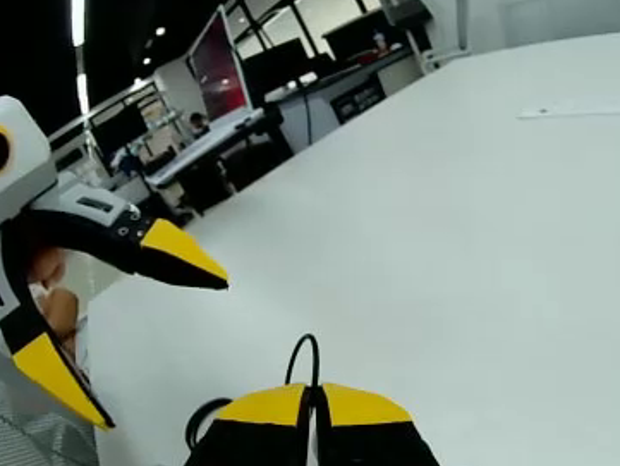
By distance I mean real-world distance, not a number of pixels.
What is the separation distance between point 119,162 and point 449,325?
366.0 cm

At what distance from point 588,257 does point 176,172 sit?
644mm

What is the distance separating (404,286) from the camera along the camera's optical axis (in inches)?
9.67

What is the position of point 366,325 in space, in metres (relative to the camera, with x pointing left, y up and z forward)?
(-0.037, -0.061, 0.230)

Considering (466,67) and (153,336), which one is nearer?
(153,336)

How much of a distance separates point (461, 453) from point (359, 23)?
10.307 feet

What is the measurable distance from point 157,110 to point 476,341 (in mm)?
4786

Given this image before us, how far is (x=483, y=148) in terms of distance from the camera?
14.65 inches

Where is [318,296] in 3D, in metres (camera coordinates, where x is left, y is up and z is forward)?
(-0.007, -0.050, 0.281)

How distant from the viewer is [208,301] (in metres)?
0.354

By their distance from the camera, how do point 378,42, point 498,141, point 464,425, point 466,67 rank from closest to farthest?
point 464,425 → point 498,141 → point 466,67 → point 378,42

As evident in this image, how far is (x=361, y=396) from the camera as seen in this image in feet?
0.312

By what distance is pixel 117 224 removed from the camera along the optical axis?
0.172 m

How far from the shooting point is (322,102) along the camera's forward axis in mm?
1968

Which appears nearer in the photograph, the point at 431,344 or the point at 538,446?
the point at 538,446

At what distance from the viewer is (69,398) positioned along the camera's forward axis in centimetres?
11.2

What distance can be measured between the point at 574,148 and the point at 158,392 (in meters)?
0.431

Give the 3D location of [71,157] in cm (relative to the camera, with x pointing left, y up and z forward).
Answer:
(315.3, 92.8, 396.0)

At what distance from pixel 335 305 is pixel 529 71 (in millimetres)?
622

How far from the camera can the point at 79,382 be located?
11.8 cm

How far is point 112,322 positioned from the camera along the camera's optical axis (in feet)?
1.365

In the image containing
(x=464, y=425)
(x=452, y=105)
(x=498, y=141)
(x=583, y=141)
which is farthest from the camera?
(x=452, y=105)

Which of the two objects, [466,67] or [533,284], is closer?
[533,284]
